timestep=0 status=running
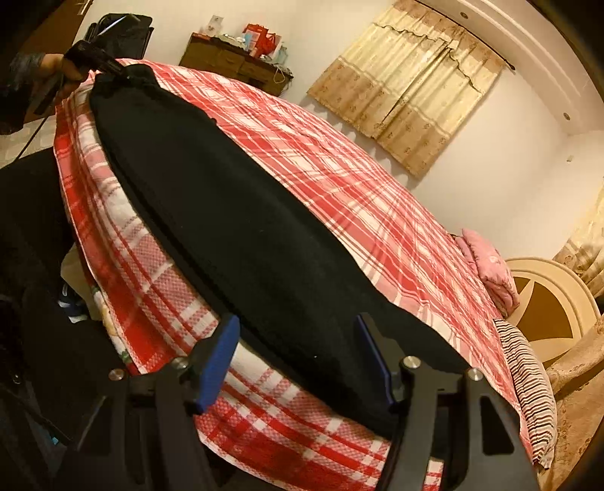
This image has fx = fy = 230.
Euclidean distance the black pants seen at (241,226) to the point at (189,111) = 0.24m.
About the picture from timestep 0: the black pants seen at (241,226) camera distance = 0.19m.
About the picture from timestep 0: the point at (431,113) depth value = 1.67m.
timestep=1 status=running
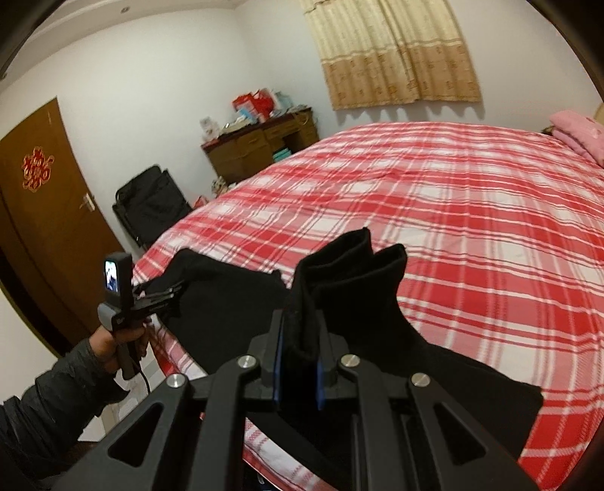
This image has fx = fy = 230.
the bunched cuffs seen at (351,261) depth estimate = 0.14m.
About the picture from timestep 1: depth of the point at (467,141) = 0.63m.
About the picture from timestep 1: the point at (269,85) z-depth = 2.39m.
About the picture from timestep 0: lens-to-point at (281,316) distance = 0.15m.
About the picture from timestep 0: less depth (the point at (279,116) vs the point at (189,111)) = The point at (189,111).
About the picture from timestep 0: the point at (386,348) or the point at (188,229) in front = The point at (386,348).
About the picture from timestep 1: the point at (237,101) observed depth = 2.13m.
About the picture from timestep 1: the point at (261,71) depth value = 2.28m.
